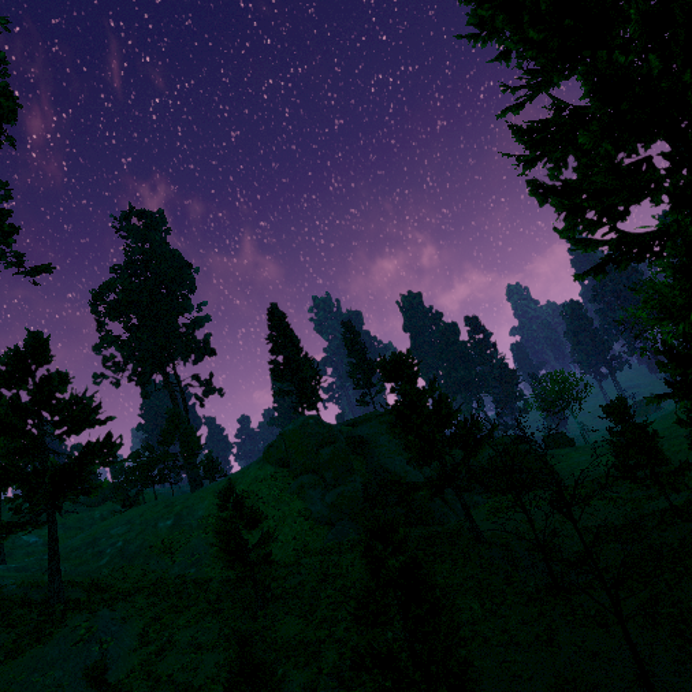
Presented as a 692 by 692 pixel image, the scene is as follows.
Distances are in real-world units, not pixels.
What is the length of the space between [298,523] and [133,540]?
13787 mm

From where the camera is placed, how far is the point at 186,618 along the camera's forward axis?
2134 cm

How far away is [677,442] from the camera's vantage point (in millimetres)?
37492

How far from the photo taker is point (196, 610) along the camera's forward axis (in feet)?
71.8

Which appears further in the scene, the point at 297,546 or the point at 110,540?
the point at 110,540

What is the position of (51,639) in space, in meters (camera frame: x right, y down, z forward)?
(-13.10, 13.17, 20.05)

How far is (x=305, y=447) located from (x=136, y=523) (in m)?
16.4

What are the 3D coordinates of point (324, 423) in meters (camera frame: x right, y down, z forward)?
(-1.75, 6.88, 38.28)

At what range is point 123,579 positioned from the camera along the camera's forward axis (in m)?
30.9

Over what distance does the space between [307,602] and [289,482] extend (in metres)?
16.2

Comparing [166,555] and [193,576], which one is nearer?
[193,576]

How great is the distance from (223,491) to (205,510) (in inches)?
676

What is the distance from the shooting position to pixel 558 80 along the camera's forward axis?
1143 cm

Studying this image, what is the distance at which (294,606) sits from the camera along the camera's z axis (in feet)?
68.2

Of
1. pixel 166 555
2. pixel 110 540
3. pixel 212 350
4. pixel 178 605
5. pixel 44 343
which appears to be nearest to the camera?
pixel 178 605

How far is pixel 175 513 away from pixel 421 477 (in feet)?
69.5

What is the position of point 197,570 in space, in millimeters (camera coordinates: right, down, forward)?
(-10224, 15745, 30779)

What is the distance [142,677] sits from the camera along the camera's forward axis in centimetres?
1777

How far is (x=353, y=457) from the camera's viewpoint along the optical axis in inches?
1588

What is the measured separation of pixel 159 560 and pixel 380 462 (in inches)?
707

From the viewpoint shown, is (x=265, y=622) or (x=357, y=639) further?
(x=265, y=622)

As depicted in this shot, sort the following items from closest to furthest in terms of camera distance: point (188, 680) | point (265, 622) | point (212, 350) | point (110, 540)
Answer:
point (188, 680) < point (265, 622) < point (110, 540) < point (212, 350)

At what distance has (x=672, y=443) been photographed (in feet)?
124
